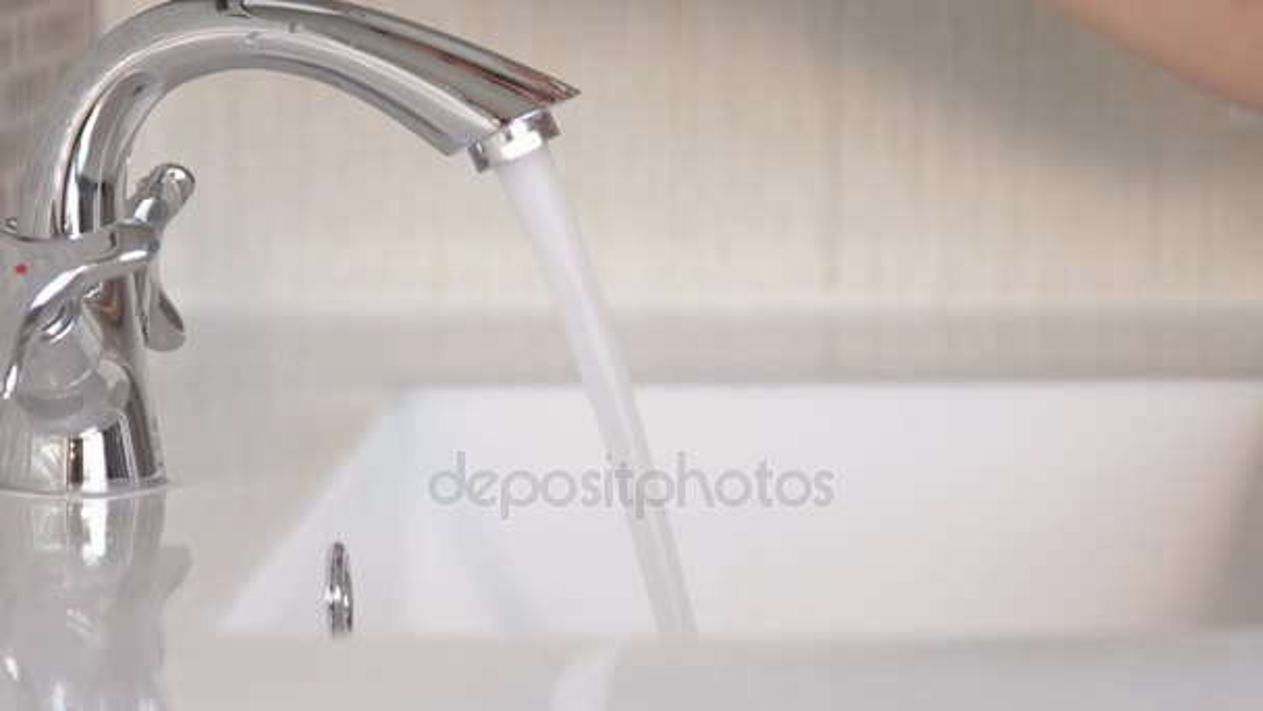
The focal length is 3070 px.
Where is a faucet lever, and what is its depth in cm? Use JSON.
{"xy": [148, 281], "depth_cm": 92.6}
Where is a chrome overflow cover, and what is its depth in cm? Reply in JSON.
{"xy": [339, 591], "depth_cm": 88.2}
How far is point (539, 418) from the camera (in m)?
1.141
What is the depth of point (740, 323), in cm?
126.3
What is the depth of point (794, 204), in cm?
129.1
